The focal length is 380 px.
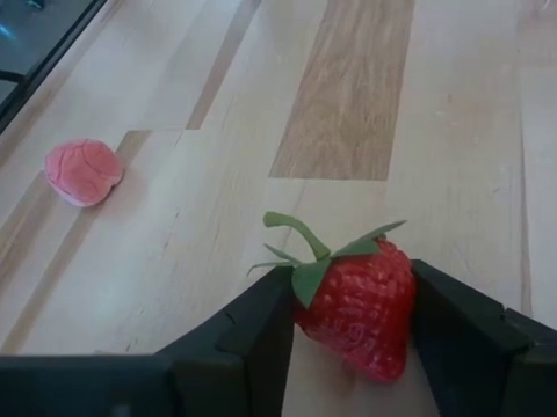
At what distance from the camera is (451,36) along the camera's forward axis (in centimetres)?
15.3

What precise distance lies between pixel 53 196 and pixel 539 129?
0.21m

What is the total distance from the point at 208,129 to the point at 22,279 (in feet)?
0.33

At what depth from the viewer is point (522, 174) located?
0.11 metres

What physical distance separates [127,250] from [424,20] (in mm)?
162

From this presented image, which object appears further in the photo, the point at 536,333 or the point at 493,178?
the point at 493,178

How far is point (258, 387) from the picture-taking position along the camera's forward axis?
0.227ft

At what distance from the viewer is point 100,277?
0.15 metres

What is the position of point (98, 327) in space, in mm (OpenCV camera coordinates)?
(-63, 42, 139)

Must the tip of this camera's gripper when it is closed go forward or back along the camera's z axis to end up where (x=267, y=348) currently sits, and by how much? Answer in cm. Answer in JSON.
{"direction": "back", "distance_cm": 3.3}

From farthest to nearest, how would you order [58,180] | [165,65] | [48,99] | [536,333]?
1. [48,99]
2. [165,65]
3. [58,180]
4. [536,333]

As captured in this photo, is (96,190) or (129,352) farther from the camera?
(96,190)

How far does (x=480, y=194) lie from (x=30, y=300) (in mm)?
172

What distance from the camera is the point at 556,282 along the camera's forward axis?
0.306ft

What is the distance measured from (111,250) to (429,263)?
12.1 centimetres

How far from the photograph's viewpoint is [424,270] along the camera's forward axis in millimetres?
94

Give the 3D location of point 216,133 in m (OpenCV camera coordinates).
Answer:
(-0.027, -0.033, 0.172)

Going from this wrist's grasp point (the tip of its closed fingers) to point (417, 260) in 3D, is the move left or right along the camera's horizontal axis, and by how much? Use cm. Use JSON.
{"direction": "right", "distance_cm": 1.8}

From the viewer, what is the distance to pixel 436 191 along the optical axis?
4.70 inches

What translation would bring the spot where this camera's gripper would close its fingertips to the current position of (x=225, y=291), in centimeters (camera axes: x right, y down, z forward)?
(-3.9, 0.9, 2.1)

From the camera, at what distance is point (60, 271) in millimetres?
160

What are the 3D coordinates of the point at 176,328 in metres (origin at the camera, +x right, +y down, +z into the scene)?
(-0.033, 0.040, 0.127)

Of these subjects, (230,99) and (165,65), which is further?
(165,65)

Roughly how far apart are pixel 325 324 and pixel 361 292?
0.038 feet

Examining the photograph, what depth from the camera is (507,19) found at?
14.8 centimetres

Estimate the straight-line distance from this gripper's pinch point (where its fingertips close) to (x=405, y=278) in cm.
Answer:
2.1

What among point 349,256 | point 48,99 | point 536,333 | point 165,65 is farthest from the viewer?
point 48,99
